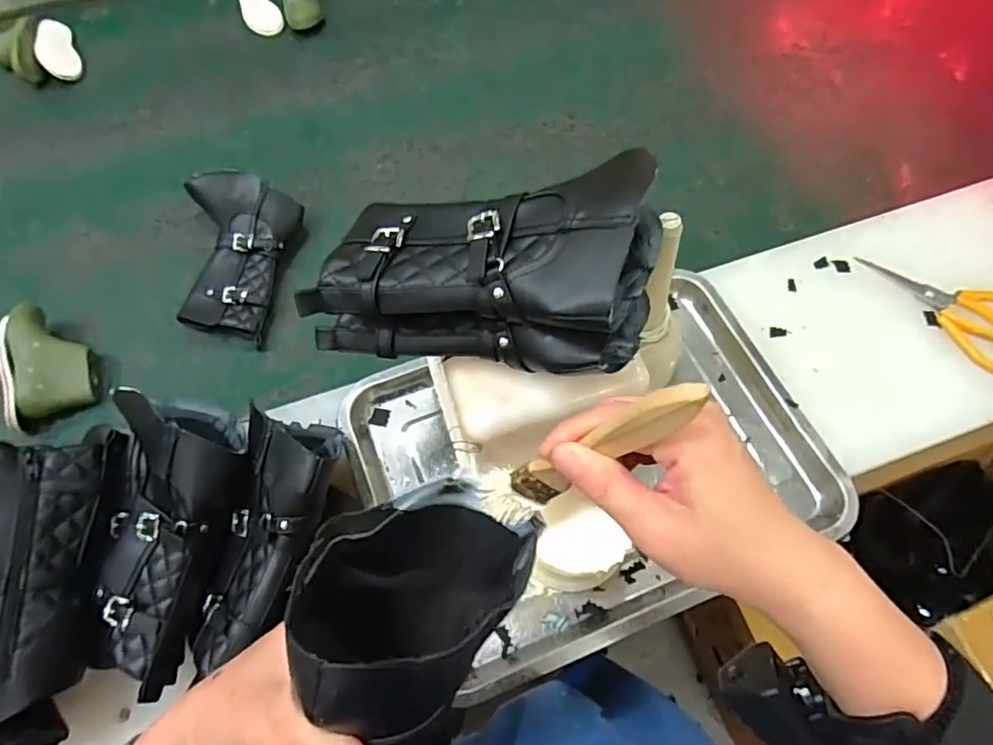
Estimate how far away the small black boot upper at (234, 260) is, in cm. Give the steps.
Edge pixels: (256, 175), (256, 347)
Actual size ≈ 19.9 cm
Size in pixels = 347 - 175 = 172 px
Focal length ≈ 590 px
Distance = focal length · actual size / size in pixels = 590 · 19.9 / 172 = 68.3 cm
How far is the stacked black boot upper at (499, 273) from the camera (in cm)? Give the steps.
Edge pixels: (295, 295), (651, 273)
Actual size ≈ 22.0 cm
Size in pixels = √((651 - 295)² + (295 - 273)²) = 357 px
Distance = focal length · actual size / size in pixels = 590 · 22.0 / 357 = 36.4 cm
